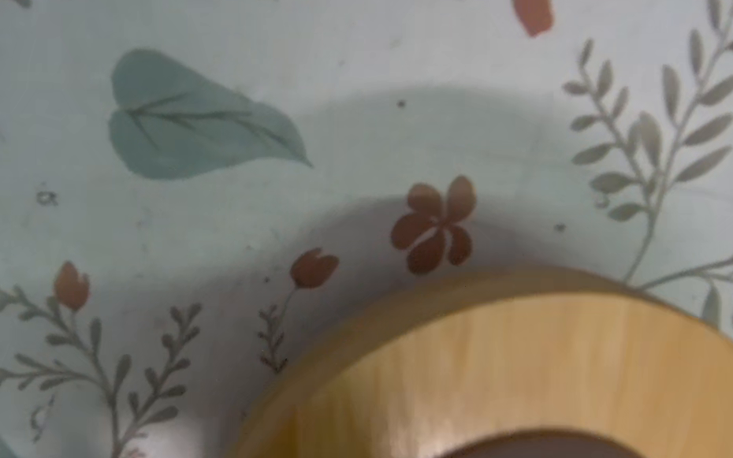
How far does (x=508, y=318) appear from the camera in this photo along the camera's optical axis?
7.6 centimetres

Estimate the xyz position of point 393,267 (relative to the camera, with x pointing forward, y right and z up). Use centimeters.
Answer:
(10.0, 0.4, -0.7)

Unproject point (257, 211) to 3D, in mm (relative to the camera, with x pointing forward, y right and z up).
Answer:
(90, -19, 3)

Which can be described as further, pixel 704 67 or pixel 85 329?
pixel 704 67

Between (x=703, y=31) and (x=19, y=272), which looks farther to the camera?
(x=703, y=31)

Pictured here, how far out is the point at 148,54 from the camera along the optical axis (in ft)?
0.261

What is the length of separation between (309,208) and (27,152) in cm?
4.7

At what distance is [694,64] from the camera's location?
111mm

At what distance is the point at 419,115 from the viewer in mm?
96

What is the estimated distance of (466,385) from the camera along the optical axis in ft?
0.251

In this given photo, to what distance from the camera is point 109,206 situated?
0.082 metres

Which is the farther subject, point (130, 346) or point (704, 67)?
point (704, 67)

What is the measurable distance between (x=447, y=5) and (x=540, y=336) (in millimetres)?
51

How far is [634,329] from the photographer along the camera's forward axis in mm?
82

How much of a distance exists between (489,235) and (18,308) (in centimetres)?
8.5

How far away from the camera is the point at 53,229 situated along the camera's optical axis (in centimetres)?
7.9

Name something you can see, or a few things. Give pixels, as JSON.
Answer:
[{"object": "wooden ring", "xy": [489, 384]}]
